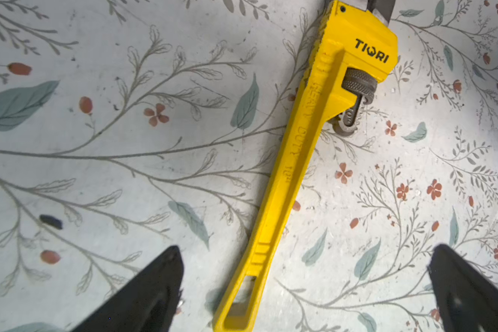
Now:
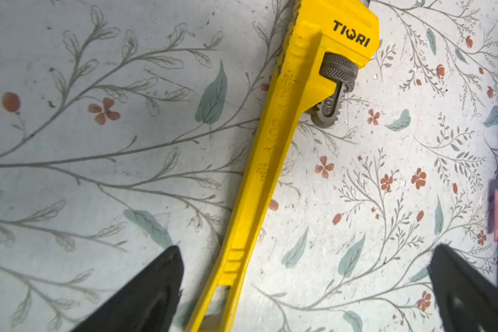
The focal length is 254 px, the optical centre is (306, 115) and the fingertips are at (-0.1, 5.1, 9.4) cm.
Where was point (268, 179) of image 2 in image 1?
[293, 181]
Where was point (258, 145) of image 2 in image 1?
[284, 150]
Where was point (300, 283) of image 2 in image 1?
[318, 281]
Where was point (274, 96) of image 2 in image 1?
[300, 105]
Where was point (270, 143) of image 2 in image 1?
[296, 149]
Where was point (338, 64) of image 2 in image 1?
[359, 78]
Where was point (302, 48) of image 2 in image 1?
[326, 63]
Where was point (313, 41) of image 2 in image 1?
[337, 57]
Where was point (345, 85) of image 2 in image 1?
[365, 98]
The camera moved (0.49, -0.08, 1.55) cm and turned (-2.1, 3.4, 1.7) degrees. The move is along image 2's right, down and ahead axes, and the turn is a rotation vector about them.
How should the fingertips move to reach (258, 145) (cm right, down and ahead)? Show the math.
Match in image 1: (284, 150)
Lens distortion: small
With the camera's turn undone = (284, 150) rotated by (2.1, -3.4, -1.7) degrees = (270, 142)
Disparity in x = 270 − 258 = 12 px
Pixels from centre = 270 − 306 = -36 px
Depth = (focal length × move right − pixels from centre × move ahead) / disparity = (254 × 0.49 − (-36) × 1.55) / 12 = (124.46 − (-55.8)) / 12 = 180.26 / 12 = 15.0 cm
Right of the camera = (x − centre x) × depth / focal length = (258 − 306) × 15.0 / 254 = -2.8 cm
Down from the camera = (y − centre y) × depth / focal length = (145 − 115) × 15.0 / 254 = 1.8 cm
Offset = (right, down, depth) − fingertips = (-2.8, 1.8, 15.0) − (-0.1, 5.1, 9.4) = (-2.7, -3.3, 5.6) cm
Between the fingers? no
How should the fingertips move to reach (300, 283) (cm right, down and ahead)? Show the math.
Match in image 1: (318, 281)
Lens distortion: small
With the camera's turn undone = (318, 281) rotated by (2.1, -3.4, -1.7) degrees = (307, 268)
Disparity in y = 268 − 283 = -15 px
Pixels from centre = 268 − 115 = 153 px
Depth = (focal length × move down − pixels from centre × move ahead) / disparity = (254 × (-0.08) − 153 × 1.55) / (-15) = (-20.32 − 237.15) / (-15) = -257.47 / (-15) = 17.2 cm
Right of the camera ≈ -0.5 cm
Down from the camera ≈ 10.7 cm
Offset = (right, down, depth) − fingertips = (-0.5, 10.7, 17.2) − (-0.1, 5.1, 9.4) = (-0.4, 5.6, 7.8) cm
Between the fingers? no
